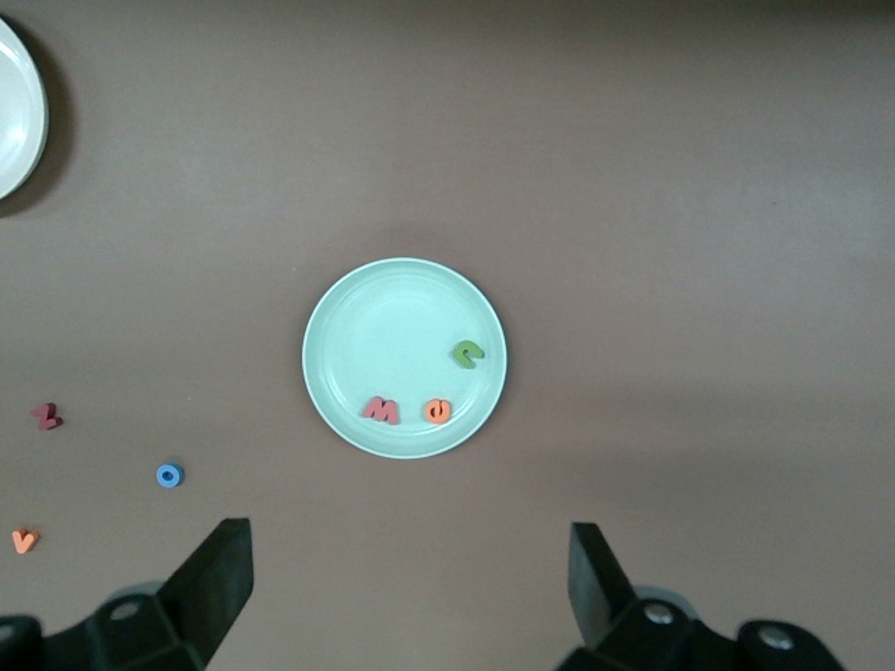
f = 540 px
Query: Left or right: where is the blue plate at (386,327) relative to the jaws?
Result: Left.
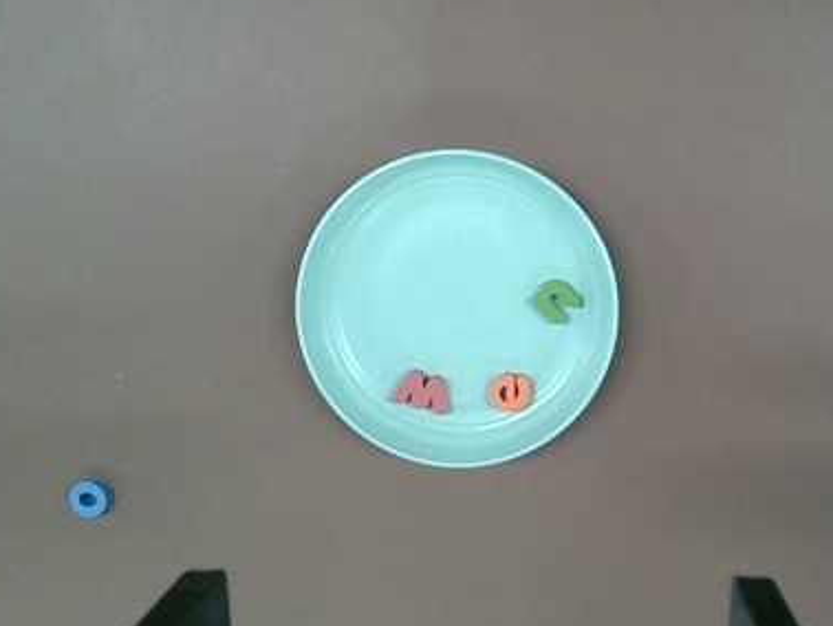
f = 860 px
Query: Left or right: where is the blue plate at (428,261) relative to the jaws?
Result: Left.
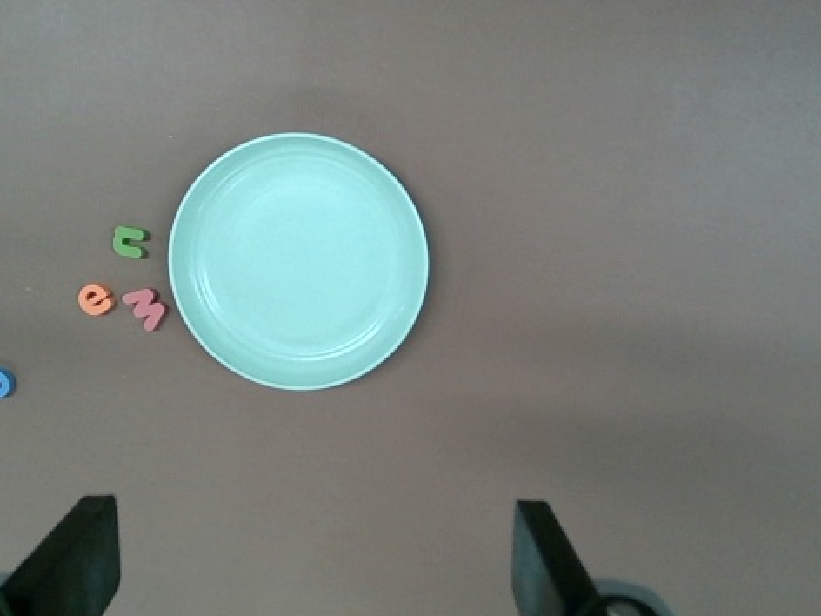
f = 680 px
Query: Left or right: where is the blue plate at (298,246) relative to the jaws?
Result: Left.
